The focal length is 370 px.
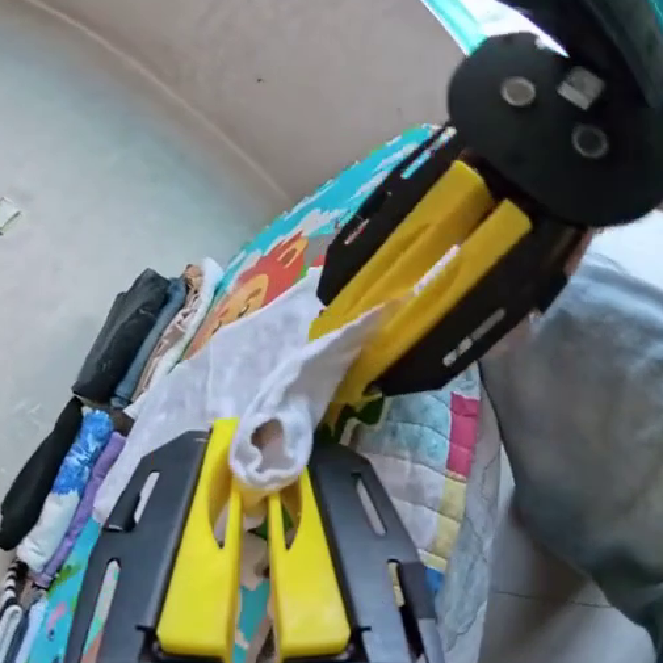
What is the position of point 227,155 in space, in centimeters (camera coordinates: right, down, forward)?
(-47.2, -89.1, 171.6)

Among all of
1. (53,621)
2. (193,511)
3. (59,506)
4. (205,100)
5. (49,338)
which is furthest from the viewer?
(205,100)

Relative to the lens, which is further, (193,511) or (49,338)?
(49,338)

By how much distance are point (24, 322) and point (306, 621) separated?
4.038ft

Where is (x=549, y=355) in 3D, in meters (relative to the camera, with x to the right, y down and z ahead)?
(0.183, 0.011, 0.286)

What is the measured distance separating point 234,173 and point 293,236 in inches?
48.45

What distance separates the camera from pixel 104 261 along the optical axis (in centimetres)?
112.9

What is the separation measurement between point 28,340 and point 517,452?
1.216m

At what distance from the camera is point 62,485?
546 millimetres

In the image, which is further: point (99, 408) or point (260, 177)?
point (260, 177)

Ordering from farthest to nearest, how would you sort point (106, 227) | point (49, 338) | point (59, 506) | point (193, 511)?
1. point (106, 227)
2. point (49, 338)
3. point (59, 506)
4. point (193, 511)

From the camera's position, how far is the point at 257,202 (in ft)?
5.837

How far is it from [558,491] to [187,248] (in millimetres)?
1443

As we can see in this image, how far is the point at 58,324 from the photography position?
95.5 centimetres

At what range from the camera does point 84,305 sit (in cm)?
103.7

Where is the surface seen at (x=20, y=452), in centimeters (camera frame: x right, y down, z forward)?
(-88.2, 30.5, 76.4)

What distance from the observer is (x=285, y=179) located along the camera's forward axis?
1.828 m

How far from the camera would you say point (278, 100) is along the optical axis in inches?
58.29

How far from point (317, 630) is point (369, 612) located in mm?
11

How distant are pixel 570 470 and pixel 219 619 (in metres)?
0.342

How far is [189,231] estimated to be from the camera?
4.719 feet

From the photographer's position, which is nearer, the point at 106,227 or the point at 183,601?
the point at 183,601

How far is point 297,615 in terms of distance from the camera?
5.4cm
